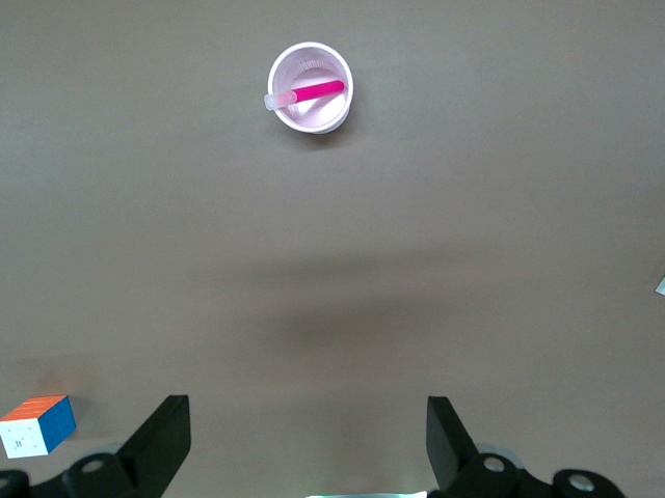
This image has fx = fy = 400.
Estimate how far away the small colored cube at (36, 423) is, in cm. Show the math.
True size ~ 8.5 cm
Opposite edges: (31, 399), (43, 455)
Size in the image = sqrt((43 - 31)**2 + (455 - 399)**2) = 57 px
Depth = focal length * true size / size in the image = 400 * 8.5 / 57 = 59.6 cm
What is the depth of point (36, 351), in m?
0.599
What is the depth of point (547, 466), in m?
0.617
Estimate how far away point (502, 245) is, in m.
0.545
